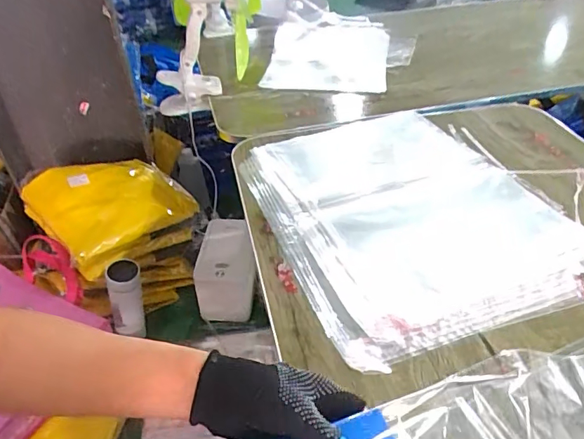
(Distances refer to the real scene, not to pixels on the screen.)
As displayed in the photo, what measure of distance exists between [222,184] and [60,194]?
0.533 meters

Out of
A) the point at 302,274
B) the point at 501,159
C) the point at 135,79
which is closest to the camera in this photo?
the point at 302,274

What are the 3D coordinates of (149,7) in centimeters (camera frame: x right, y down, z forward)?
(-57.0, -84.6, 196.4)

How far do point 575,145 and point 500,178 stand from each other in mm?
205

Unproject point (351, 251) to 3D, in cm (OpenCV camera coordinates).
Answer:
(7.7, 4.1, 63.4)

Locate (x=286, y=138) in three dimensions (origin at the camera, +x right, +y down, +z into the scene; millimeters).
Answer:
(-10, -138, 838)

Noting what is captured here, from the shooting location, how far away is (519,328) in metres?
0.527

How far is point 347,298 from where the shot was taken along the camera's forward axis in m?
0.567

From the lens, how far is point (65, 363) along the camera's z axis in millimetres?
365

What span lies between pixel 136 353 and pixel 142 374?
16 mm

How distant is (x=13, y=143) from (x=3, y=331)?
2.464 ft

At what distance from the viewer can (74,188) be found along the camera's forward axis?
0.941 m

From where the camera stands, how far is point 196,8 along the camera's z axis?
0.842 meters

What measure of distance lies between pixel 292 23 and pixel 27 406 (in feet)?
3.335

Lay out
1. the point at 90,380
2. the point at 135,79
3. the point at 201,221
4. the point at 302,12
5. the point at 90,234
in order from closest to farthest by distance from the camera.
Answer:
the point at 90,380, the point at 90,234, the point at 201,221, the point at 135,79, the point at 302,12

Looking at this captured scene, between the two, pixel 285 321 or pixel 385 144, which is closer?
pixel 285 321

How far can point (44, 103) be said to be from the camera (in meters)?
0.988

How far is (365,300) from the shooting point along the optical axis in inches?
22.33

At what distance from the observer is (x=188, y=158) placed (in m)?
1.276

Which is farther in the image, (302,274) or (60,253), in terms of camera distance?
(60,253)

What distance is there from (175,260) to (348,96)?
0.521 m

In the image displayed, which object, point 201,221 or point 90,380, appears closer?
point 90,380

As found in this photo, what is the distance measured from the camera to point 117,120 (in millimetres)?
1049
